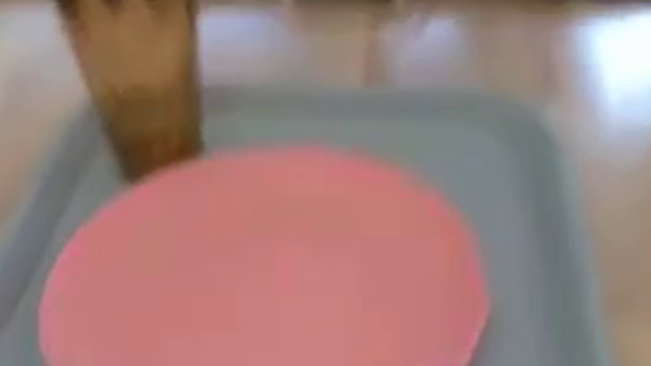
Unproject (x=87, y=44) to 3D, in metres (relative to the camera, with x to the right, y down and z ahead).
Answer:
(-0.139, -0.080, 0.471)

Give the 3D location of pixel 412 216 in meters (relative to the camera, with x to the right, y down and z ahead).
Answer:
(0.055, 0.021, 0.480)

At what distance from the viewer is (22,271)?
0.48 meters

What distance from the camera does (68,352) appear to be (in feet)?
1.36

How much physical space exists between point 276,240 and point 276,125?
133 millimetres

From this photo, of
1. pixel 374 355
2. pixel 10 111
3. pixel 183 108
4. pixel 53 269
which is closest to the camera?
pixel 374 355

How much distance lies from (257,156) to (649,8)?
0.43 m

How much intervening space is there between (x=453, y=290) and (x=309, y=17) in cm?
37.8

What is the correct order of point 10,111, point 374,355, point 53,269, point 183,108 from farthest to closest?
1. point 10,111
2. point 183,108
3. point 53,269
4. point 374,355

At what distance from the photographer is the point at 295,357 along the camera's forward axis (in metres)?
0.41

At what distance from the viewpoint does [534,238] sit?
48.5cm

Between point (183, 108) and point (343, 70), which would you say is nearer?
point (183, 108)

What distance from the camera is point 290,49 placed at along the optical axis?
2.265 ft

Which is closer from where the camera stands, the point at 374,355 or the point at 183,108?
the point at 374,355

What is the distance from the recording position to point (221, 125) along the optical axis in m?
0.59

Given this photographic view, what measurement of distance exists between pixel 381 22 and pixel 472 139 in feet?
0.64

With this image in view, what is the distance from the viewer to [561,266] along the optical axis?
0.47m

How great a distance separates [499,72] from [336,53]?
139 mm

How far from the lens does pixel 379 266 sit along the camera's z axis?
460mm

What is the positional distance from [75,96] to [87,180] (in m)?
0.12

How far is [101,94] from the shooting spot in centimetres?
49.7

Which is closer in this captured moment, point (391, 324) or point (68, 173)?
point (391, 324)

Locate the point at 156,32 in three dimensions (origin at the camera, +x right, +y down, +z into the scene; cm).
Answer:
(-10.0, -8.9, 48.0)
